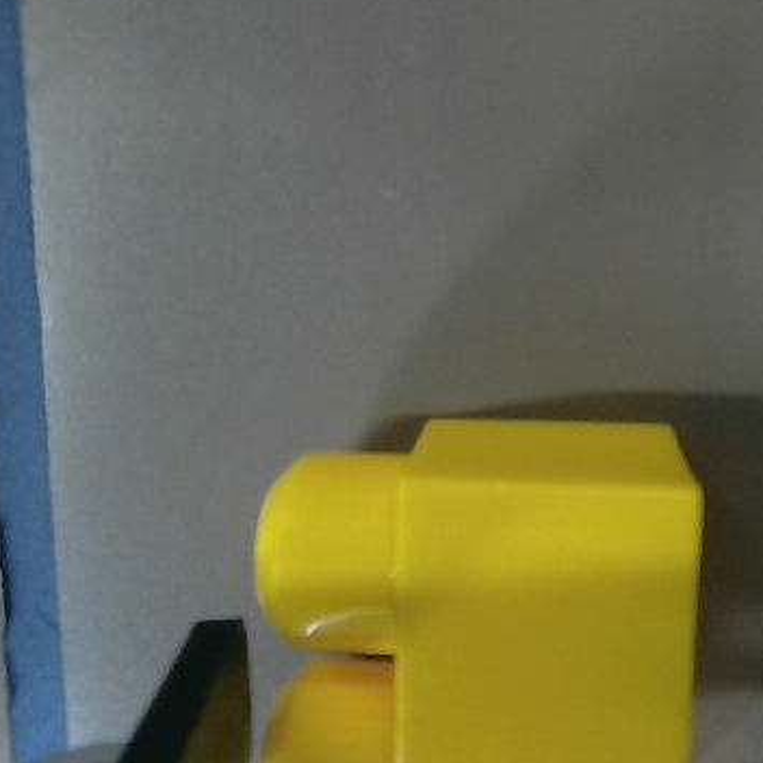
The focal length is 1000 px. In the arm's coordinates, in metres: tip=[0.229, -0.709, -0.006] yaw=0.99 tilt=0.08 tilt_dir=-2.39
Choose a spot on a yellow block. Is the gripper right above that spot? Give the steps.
Yellow block: pixel (516, 555)
Spot straight below the gripper: (549, 644)
Offset right in the image ≈ -0.004 m
Offset up in the image ≈ 0.027 m
Image right, in the arm's axes = (cos(yaw), sin(yaw)) = (cos(0.99), sin(0.99)) = (0.549, 0.836)
Image up, in the arm's axes = (-sin(yaw), cos(yaw)) = (-0.836, 0.549)
Move = offset right × image right + offset up × image up = -0.004 × (0.549, 0.836) + 0.027 × (-0.836, 0.549) = (-0.025, 0.011) m
Target = tip + move = (0.229, -0.709) + (-0.025, 0.011) = (0.204, -0.698) m
Length of the move = √((-0.025)² + 0.011²) = 0.027 m
Lined up (within 0.02 m)? 0.027 ≥ 0.02, so no
